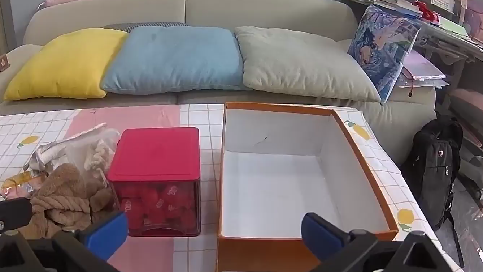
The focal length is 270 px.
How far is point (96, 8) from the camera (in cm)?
123.4
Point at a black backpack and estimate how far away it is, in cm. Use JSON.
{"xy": [436, 166], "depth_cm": 72.4}
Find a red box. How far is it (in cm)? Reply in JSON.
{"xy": [157, 180], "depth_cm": 32.2}
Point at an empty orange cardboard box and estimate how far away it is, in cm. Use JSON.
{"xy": [291, 180], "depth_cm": 49.2}
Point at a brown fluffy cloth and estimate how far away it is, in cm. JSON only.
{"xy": [64, 202], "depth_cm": 31.3}
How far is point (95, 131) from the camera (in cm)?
43.5
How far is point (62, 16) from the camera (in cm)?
122.2
